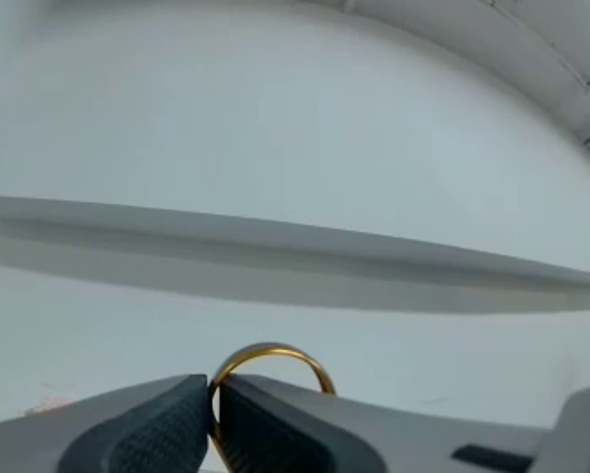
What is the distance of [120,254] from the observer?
1.933 ft

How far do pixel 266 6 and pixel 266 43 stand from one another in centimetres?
50.4

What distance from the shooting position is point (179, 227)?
0.602 m

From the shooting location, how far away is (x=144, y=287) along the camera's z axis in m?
0.579

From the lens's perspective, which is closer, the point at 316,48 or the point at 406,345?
the point at 406,345

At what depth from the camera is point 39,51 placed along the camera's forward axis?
63.7 centimetres

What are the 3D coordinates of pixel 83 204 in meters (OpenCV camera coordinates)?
(-0.477, -0.077, 0.475)

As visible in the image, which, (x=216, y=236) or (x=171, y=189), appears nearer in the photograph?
(x=171, y=189)

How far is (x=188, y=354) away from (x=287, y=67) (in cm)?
100.4

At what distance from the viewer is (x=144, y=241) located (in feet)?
2.049

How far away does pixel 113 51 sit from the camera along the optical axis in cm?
72.7

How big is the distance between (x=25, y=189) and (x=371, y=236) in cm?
87.8

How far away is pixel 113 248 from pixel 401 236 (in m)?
0.752

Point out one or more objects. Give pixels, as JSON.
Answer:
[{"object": "hook", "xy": [269, 357]}]

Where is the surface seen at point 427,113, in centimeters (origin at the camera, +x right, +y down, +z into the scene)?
(56.6, -49.1, 105.8)

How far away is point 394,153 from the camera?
84.5 centimetres

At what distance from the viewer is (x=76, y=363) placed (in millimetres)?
446
